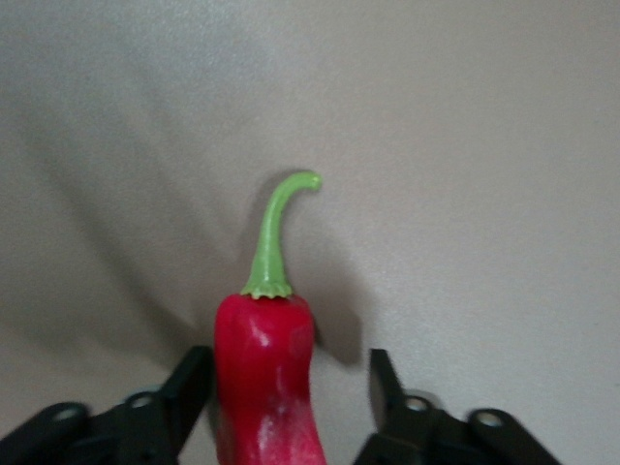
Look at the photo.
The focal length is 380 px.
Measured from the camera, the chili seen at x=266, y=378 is 4.8 in away.
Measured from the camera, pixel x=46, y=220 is 5.4 in away.
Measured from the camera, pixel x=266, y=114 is 5.6 in away.
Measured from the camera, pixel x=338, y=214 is 6.0 in away.
